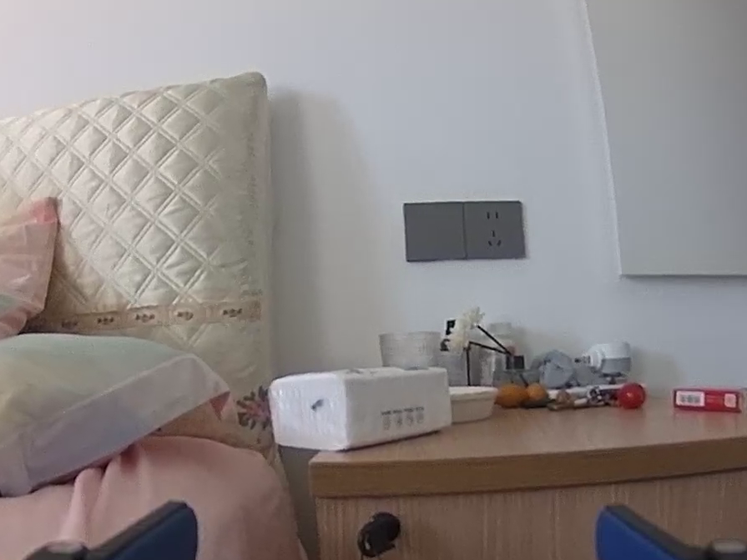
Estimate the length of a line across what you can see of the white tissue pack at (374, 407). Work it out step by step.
Real size ~ 15.9 cm
Edge pixels: (272, 416), (450, 401)
Size in pixels = sqrt((450 - 272)**2 + (416 - 401)**2) = 179 px
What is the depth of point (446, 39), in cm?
86.4
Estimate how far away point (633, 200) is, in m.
0.854
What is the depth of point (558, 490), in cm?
42.6
